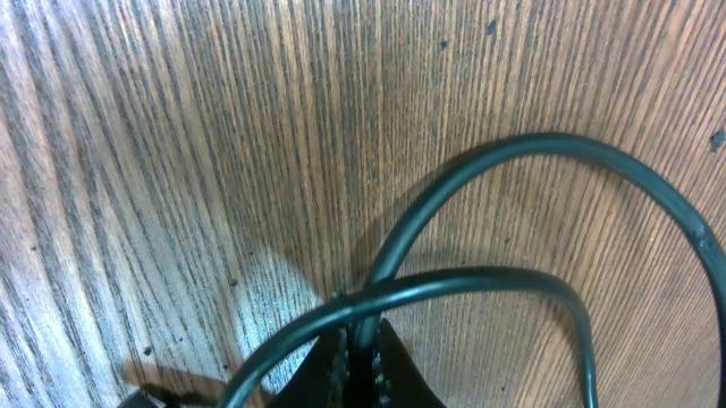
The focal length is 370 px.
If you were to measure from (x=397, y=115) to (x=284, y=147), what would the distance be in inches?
1.01

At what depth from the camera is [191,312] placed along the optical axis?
9.2cm

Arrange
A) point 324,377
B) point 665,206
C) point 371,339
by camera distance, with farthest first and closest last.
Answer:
point 665,206
point 371,339
point 324,377

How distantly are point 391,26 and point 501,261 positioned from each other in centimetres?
7.2

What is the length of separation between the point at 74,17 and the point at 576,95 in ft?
0.342

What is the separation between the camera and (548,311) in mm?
124

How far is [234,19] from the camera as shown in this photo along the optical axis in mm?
66

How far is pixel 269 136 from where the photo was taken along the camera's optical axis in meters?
0.077

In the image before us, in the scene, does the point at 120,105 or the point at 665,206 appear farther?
the point at 665,206

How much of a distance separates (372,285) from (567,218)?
0.204 ft

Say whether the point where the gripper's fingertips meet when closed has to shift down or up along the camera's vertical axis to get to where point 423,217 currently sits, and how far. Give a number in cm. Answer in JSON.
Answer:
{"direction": "up", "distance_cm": 3.1}

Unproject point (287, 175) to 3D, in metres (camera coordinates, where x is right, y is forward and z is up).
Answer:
(-0.017, 0.081, 0.007)

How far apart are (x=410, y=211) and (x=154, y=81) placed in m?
0.060

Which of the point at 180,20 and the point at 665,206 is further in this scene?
the point at 665,206

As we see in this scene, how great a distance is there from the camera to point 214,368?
0.102m

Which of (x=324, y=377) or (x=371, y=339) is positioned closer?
(x=324, y=377)

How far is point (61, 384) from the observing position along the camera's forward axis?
9.2 centimetres

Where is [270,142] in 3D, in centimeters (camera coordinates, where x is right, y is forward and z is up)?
(-2.0, 7.7, 1.3)

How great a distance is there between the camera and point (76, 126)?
68mm

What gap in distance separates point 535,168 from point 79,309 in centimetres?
11.7

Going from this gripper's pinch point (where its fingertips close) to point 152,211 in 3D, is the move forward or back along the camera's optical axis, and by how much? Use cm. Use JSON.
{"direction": "back", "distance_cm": 1.7}

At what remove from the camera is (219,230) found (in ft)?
0.274

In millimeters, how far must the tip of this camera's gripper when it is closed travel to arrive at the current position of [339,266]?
18

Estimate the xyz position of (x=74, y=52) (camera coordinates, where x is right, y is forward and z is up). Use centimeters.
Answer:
(-5.0, 6.3, 2.6)

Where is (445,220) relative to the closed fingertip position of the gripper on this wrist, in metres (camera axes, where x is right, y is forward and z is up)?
(0.022, 0.002, 0.030)

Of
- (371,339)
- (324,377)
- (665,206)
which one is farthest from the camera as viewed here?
(665,206)

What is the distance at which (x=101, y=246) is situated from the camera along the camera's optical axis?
0.079 meters
